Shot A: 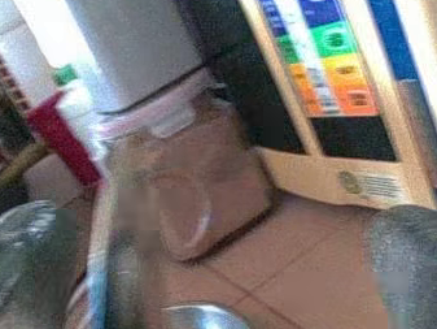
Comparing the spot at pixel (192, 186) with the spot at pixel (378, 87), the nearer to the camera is the spot at pixel (378, 87).
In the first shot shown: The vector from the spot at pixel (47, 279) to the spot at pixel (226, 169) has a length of 14.5 in.
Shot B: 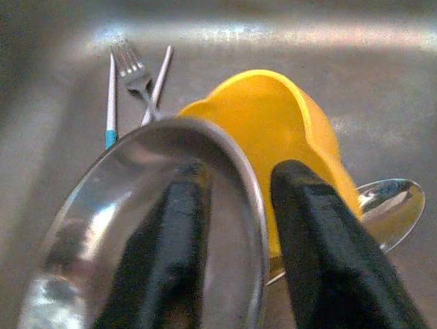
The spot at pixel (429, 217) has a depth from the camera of 7.6 in.
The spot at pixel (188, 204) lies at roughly 2.9 in from the camera.
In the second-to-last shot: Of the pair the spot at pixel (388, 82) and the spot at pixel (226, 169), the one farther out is the spot at pixel (226, 169).
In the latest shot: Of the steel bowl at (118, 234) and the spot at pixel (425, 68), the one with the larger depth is the spot at pixel (425, 68).
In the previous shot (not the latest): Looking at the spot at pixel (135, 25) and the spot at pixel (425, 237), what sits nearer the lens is the spot at pixel (425, 237).
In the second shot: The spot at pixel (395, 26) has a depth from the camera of 9.1 in.
